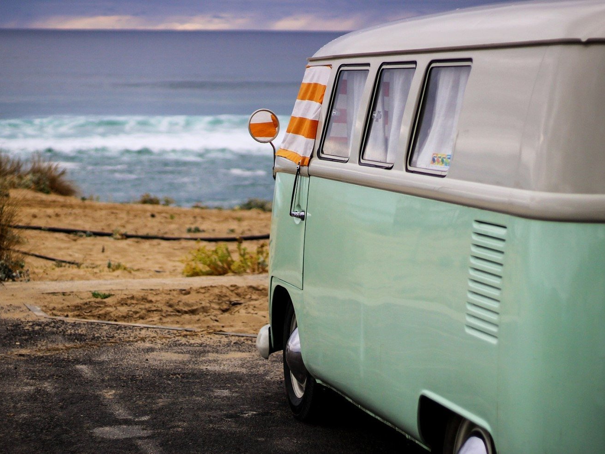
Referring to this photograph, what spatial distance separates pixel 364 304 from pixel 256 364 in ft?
8.87

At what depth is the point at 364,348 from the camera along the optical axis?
401 cm

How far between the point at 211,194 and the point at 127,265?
15.9m

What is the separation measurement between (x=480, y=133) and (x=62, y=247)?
33.9 ft

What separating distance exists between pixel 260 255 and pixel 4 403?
18.5 ft

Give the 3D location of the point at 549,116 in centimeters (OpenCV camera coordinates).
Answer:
(82, -37, 286)

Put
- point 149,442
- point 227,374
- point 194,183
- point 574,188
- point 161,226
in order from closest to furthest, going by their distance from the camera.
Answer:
point 574,188
point 149,442
point 227,374
point 161,226
point 194,183

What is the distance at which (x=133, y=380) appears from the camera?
6.01 m

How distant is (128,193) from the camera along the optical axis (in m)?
26.7

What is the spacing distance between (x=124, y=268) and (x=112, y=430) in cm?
636

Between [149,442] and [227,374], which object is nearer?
[149,442]

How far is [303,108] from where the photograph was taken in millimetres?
5049

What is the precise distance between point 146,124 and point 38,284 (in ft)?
136

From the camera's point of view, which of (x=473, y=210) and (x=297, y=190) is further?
(x=297, y=190)

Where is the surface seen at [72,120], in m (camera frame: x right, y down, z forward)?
(-13.66, -6.32, 50.20)

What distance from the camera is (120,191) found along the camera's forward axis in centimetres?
2729

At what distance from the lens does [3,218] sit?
9898 millimetres

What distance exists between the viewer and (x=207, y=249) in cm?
1303

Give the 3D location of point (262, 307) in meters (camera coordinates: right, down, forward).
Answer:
(-0.40, 0.80, 8.44)

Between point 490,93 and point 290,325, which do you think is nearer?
point 490,93

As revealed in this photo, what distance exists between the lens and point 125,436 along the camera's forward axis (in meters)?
4.87

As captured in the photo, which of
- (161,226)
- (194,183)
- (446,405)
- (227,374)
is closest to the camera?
(446,405)

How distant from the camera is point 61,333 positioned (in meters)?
7.25
